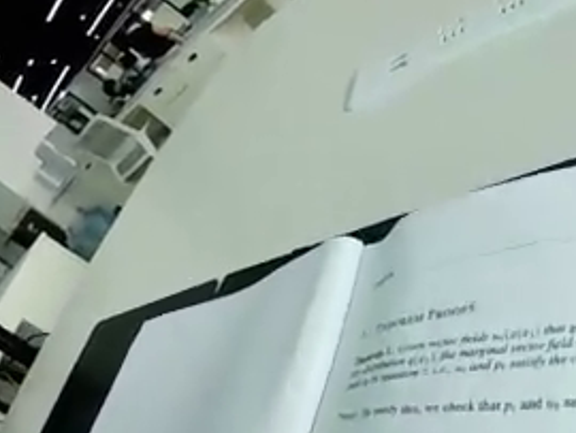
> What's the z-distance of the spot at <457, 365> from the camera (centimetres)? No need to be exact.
10 centimetres.
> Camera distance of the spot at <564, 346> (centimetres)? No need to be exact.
8 centimetres.
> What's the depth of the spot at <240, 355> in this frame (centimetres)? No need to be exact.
17 centimetres.
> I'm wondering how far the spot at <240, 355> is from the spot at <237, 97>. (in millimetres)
432 millimetres.
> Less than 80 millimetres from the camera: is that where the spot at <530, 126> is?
No.
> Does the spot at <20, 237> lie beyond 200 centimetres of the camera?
Yes.
